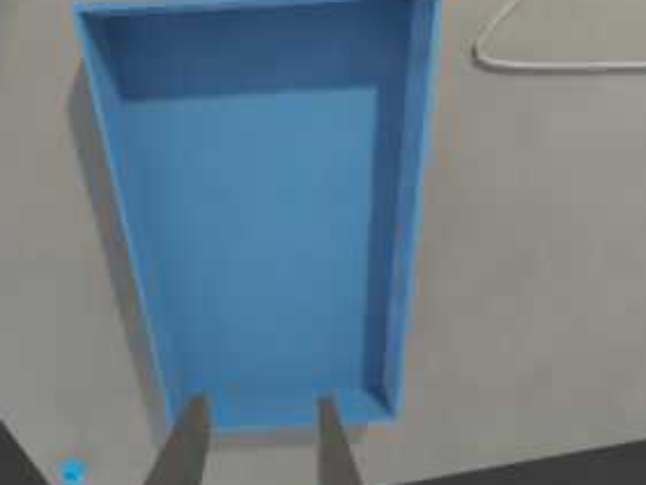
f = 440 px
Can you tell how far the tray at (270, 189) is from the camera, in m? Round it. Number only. 0.25
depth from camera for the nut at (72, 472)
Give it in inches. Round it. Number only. 12
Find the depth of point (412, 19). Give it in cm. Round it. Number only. 23
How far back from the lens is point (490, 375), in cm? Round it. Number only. 33
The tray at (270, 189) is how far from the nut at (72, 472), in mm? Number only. 270
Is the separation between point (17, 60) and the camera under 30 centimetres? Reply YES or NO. YES
